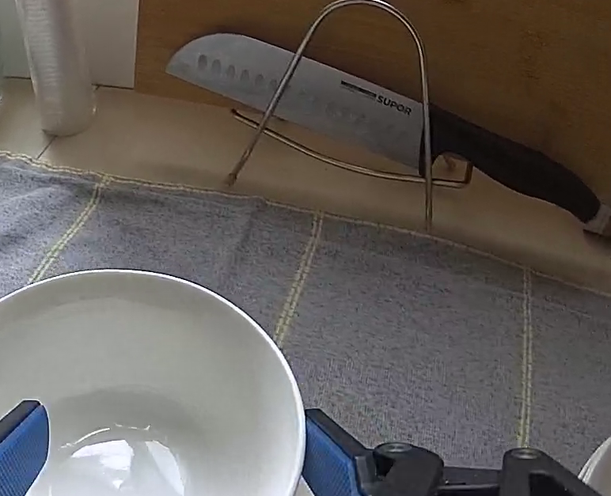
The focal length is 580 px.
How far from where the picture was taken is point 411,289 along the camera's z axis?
361mm

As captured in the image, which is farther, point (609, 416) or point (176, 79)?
point (176, 79)

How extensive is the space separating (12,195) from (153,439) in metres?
0.291

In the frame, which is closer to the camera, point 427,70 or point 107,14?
point 427,70

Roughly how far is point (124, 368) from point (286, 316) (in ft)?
0.597

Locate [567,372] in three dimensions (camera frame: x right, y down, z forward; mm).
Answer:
(163, 71, 328)

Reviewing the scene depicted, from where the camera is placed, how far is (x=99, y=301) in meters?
0.156

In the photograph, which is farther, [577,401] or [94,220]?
[94,220]

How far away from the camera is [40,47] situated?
0.390 m

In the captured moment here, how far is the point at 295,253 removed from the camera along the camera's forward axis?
0.371 metres

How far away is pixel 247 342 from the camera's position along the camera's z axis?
150mm

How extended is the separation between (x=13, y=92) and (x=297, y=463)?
0.489 metres

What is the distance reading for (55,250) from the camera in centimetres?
35.1

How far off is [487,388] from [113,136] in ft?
1.088

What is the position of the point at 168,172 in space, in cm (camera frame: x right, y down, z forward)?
(-9.8, -5.6, 41.6)

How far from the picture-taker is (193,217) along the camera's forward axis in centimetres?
38.4

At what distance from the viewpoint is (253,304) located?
338 millimetres

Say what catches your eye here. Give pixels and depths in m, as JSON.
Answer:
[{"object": "grey towel", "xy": [389, 307], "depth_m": 0.348}, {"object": "white bowl", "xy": [112, 370], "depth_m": 0.157}]
